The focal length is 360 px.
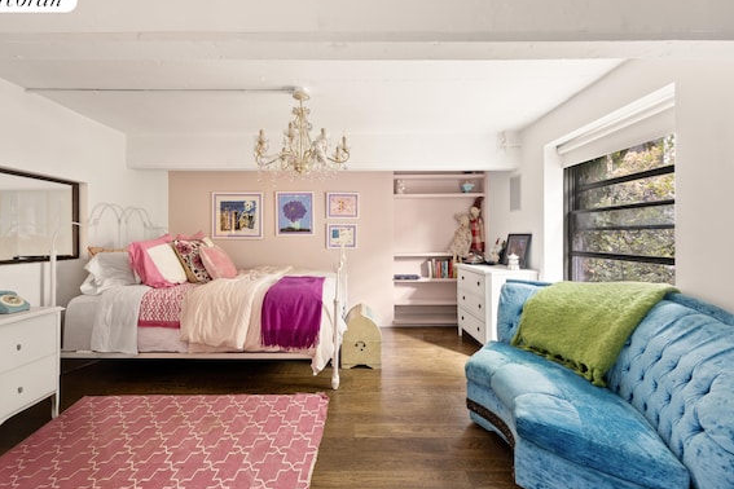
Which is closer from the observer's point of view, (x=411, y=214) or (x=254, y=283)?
(x=254, y=283)

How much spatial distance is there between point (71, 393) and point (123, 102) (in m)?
2.46

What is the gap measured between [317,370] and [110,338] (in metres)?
1.68

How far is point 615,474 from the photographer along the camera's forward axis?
1.36 meters

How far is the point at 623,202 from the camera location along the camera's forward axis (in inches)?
115

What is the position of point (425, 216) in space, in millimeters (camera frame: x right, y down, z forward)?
(802, -389, 5045)

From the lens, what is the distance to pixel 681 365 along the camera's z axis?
5.04 ft

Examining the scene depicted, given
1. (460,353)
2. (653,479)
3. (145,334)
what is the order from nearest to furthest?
1. (653,479)
2. (145,334)
3. (460,353)

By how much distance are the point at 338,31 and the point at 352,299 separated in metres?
3.79

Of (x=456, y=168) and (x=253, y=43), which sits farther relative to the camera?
(x=456, y=168)

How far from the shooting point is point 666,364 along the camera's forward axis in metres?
1.61

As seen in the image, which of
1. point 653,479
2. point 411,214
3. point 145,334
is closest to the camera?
point 653,479

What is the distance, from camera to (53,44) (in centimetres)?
136

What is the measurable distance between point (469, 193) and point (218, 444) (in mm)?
4054

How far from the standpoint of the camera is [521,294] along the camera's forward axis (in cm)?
258

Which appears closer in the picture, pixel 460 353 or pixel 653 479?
pixel 653 479

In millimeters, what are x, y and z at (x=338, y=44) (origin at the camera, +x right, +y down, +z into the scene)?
(-115, -793, 1406)

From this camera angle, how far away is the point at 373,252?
190 inches

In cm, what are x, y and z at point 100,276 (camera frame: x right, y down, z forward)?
(-233, 28, 304)

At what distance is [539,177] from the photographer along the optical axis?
3692 mm

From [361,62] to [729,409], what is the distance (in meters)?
2.47

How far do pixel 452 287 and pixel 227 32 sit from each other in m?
4.36

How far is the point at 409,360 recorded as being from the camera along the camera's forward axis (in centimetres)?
356
